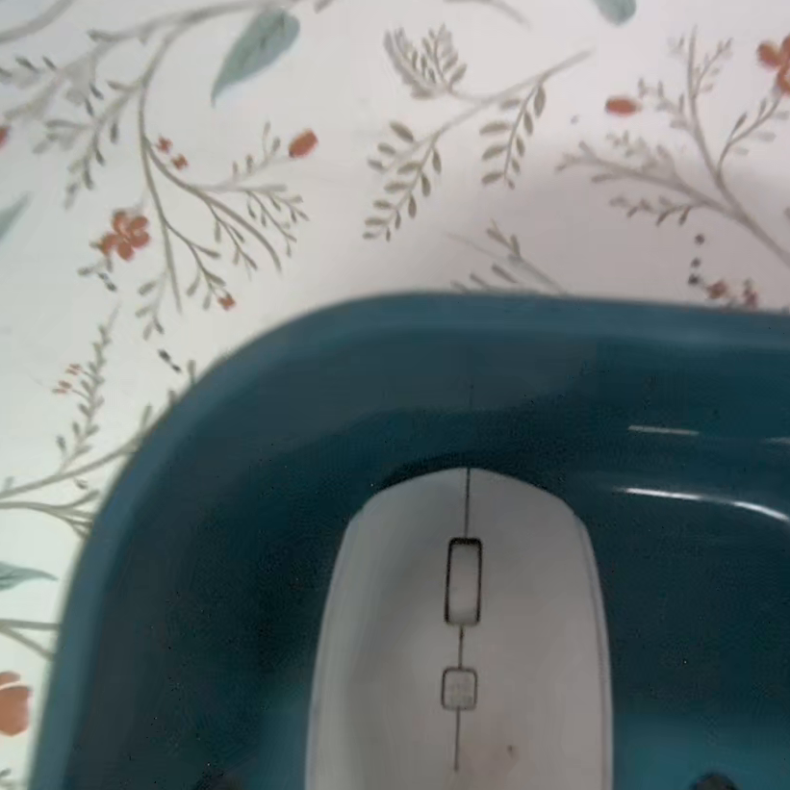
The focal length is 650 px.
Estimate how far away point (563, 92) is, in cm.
18.1
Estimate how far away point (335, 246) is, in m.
0.174
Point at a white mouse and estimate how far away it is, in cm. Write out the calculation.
Position in the image: (464, 710)
Opposite edges: (308, 744), (611, 755)
Apparent span = sqrt((611 - 308)**2 + (755 - 744)**2) = 303 px
Real span ~ 5.8 cm
Depth = focal length * real span / apparent span = 650 * 5.8 / 303 = 12.4 cm
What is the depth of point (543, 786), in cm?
12.0
